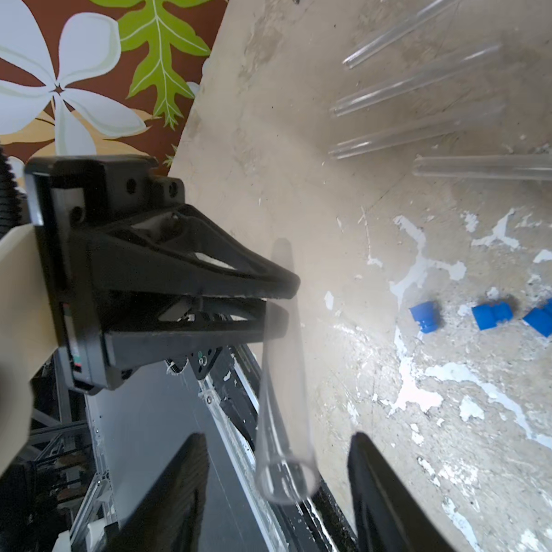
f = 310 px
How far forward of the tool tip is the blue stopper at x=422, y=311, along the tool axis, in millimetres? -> roughly 138 millimetres
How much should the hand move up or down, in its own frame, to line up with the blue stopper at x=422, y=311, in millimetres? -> 41 millimetres down
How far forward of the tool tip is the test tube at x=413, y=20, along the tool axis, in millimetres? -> roughly 276 millimetres
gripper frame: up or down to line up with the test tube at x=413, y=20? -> up
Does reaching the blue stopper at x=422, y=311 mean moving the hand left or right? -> right
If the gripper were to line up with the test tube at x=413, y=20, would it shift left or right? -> right
